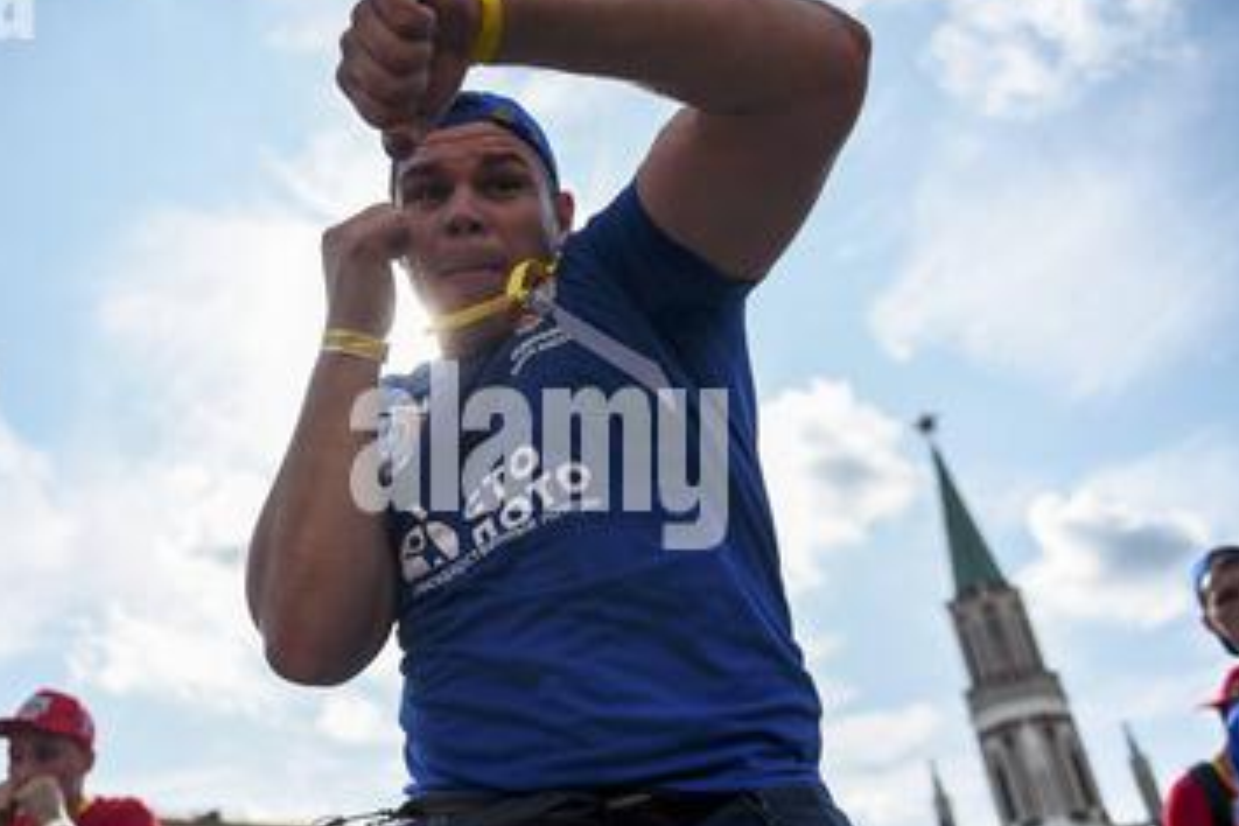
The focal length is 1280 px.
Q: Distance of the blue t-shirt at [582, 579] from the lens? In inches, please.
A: Estimated at 45.1 in.
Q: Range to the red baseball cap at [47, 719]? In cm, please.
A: About 297.1 cm from the camera.
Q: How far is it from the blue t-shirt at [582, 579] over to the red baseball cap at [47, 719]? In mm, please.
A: 2220 mm
